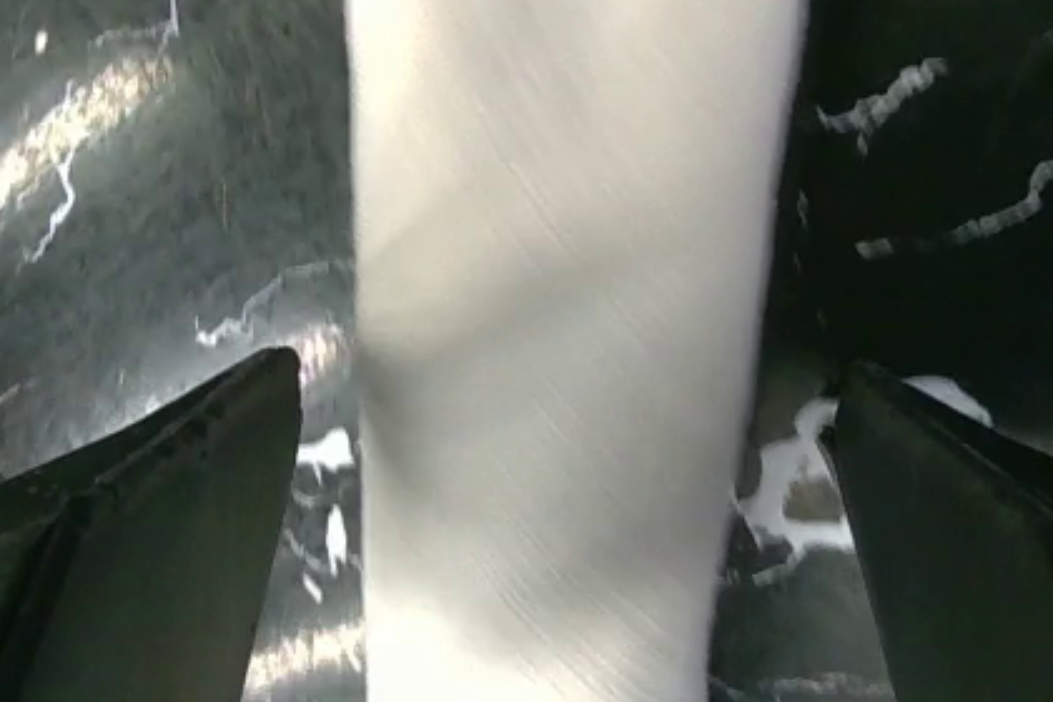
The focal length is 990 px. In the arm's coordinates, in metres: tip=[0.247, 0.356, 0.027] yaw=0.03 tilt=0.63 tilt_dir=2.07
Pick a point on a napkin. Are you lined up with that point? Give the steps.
Napkin: pixel (557, 269)
Going straight down, the gripper lands at: (569, 363)
Offset right in the picture ≈ -0.003 m
Offset up in the picture ≈ 0.015 m
Picture right, in the arm's axes = (cos(yaw), sin(yaw)) = (cos(0.03), sin(0.03)) = (1.000, 0.030)
Picture up, in the arm's axes = (-sin(yaw), cos(yaw)) = (-0.030, 1.000)
Move = offset right × picture right + offset up × picture up = -0.003 × (1.000, 0.030) + 0.015 × (-0.030, 1.000) = (-0.003, 0.015) m
Goal = tip + move = (0.247, 0.356) + (-0.003, 0.015) = (0.244, 0.371) m
Length of the move = √((-0.003)² + 0.015²) = 0.015 m
Lined up (within 0.02 m)? 0.015 < 0.02, so yes
